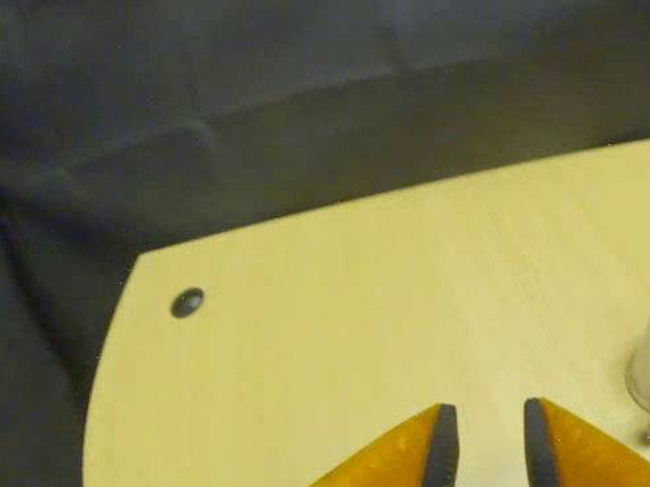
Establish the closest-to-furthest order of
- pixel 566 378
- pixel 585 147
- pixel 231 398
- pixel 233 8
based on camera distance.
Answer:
pixel 566 378 → pixel 231 398 → pixel 233 8 → pixel 585 147

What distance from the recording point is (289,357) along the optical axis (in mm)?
428

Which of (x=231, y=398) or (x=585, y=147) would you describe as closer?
(x=231, y=398)

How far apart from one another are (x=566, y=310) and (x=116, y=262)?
2.480 feet

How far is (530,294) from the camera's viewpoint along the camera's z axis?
0.379 metres

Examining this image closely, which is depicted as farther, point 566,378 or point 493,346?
point 493,346

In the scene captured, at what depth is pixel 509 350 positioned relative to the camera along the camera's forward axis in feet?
1.112

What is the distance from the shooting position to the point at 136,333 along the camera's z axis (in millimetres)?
557

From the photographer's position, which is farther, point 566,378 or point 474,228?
point 474,228

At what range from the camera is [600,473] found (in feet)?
0.245

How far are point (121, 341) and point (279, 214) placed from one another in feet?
1.081

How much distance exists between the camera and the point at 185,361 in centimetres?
47.7

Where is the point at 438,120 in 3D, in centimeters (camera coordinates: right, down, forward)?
(15.1, -19.6, 55.6)

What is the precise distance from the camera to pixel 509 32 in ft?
1.520

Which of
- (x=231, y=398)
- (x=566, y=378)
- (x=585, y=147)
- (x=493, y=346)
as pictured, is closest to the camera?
(x=566, y=378)

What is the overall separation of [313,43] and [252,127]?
157mm

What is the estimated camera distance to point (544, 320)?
1.144 ft

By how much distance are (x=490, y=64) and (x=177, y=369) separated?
0.590 m

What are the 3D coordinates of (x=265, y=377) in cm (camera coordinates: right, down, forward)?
(-6.8, 15.1, 41.7)

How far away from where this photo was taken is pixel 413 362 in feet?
1.211

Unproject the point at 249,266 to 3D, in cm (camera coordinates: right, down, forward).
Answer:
(-10.7, 3.6, 59.0)

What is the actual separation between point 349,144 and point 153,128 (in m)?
0.304

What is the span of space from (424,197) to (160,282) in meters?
0.433
